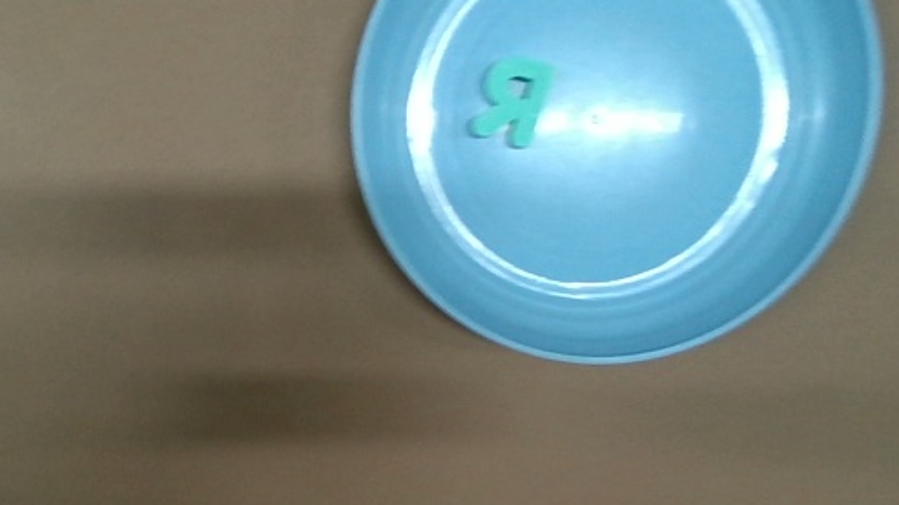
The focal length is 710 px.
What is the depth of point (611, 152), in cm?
28.9
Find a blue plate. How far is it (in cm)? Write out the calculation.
Pixel: (617, 97)
Opposite edges: (352, 109), (879, 109)
Size in the image = 879 − 352 = 527 px
True size ≈ 19.5 cm
Depth = focal length × true size / size in the image = 710 × 19.5 / 527 = 26.3 cm
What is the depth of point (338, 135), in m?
0.302
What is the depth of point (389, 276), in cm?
31.1
